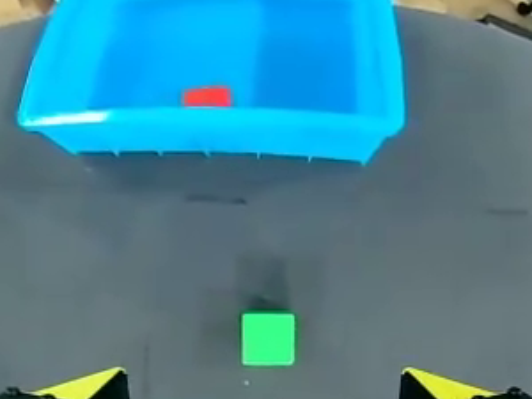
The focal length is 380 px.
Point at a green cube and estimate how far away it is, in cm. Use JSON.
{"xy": [268, 337], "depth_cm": 20.3}
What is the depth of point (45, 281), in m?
0.233
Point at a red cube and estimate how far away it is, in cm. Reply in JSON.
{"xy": [208, 96], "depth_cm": 21.6}
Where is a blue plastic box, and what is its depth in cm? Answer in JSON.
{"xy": [215, 144], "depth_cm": 22.7}
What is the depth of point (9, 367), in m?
0.223
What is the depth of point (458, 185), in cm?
24.5
